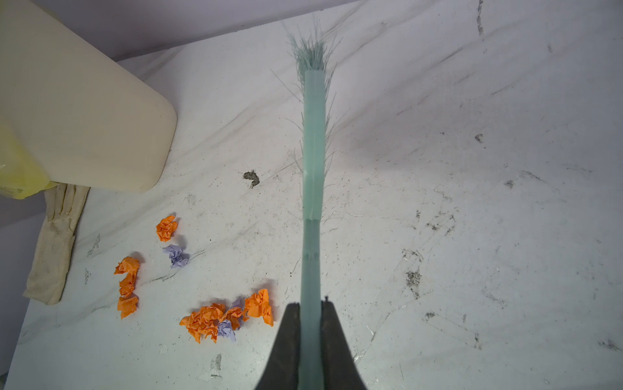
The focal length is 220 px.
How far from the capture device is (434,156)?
0.264m

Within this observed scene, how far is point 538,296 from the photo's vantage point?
0.209 meters

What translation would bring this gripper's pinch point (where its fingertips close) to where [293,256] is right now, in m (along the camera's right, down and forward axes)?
(-0.018, 0.035, 0.203)

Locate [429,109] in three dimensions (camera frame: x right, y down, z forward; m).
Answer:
(0.154, -0.093, 0.277)

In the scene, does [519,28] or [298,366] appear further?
[519,28]

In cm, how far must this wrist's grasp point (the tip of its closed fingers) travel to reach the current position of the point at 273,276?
22.2

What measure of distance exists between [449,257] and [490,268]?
0.120ft

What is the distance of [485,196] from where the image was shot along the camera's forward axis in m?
0.239

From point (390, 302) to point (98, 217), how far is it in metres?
0.568

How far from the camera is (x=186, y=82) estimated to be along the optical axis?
44.3 cm

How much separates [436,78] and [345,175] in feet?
0.538

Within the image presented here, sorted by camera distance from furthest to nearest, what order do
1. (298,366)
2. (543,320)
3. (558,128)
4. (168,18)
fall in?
(168,18), (558,128), (543,320), (298,366)

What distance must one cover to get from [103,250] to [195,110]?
12.39 inches

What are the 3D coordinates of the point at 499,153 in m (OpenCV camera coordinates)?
(0.214, -0.037, 0.243)

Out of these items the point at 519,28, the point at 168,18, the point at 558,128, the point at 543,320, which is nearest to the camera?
the point at 543,320

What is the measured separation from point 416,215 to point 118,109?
17.41 inches

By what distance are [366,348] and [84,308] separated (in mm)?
518

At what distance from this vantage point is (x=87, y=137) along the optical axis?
299mm

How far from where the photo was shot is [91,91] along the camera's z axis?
297 mm

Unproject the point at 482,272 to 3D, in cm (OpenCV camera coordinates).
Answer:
(18.1, 8.2, 22.7)

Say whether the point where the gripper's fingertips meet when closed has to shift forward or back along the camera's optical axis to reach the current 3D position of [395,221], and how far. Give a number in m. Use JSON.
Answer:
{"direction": "forward", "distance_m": 0.170}

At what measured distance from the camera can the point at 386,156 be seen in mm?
283

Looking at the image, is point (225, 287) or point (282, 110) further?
point (282, 110)

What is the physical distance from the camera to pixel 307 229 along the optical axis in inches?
3.72

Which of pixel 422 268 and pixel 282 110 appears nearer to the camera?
pixel 422 268

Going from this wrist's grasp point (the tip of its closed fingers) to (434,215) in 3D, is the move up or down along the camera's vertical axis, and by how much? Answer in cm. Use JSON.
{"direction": "up", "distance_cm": 2.1}

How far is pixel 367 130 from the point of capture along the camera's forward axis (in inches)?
11.73
